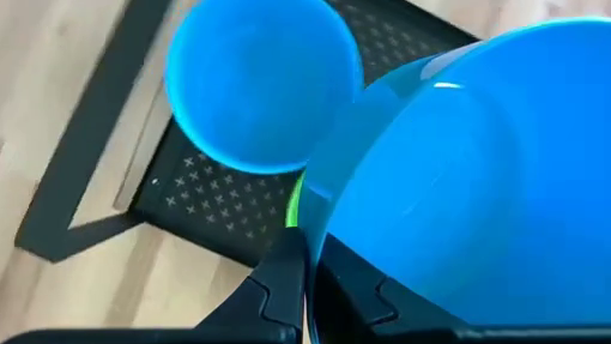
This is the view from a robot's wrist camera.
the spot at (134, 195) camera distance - 11.0 inches
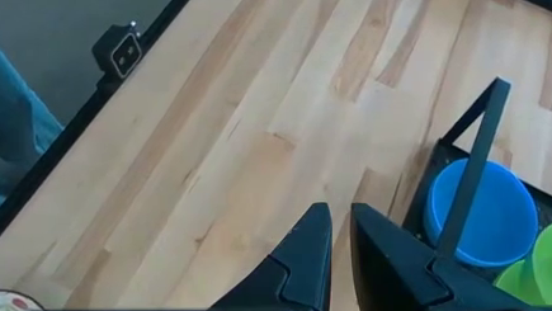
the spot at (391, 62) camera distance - 22.7 inches
